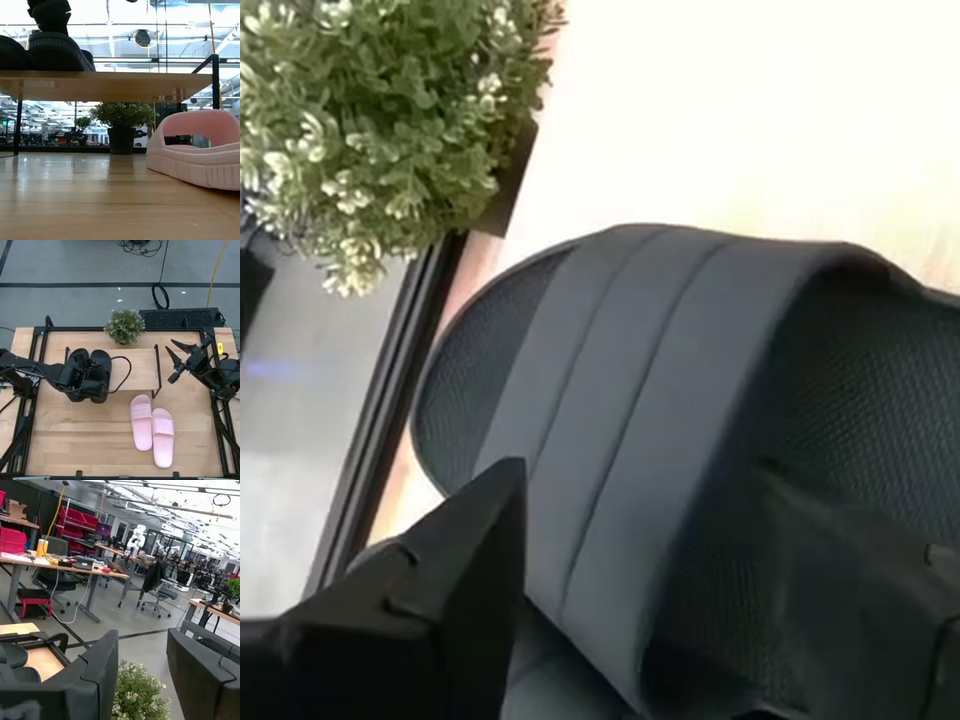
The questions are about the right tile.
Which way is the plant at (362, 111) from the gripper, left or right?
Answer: left
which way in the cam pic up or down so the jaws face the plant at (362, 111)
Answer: up
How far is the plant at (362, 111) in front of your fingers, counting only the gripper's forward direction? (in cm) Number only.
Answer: 19.3
